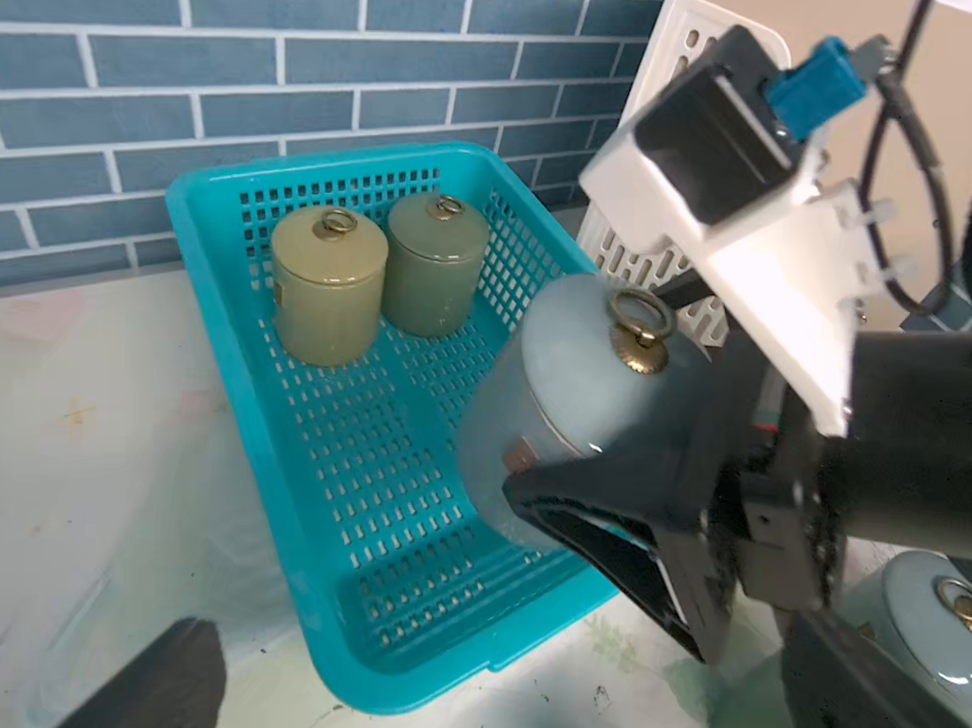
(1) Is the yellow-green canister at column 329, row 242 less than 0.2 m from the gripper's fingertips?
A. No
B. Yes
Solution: A
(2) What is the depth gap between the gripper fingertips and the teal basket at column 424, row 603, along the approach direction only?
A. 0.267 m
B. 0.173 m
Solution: B
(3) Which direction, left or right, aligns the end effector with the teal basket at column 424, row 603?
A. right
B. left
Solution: B
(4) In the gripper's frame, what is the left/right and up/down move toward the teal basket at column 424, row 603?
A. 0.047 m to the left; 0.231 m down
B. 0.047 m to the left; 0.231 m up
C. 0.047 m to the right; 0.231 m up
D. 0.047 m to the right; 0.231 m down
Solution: A
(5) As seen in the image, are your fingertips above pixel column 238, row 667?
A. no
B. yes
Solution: B
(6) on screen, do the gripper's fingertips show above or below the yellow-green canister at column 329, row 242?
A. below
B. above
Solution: A
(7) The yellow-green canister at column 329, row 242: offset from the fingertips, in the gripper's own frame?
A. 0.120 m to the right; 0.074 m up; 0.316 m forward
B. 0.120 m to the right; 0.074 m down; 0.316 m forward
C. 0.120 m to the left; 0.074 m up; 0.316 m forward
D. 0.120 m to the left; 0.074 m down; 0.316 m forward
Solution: D
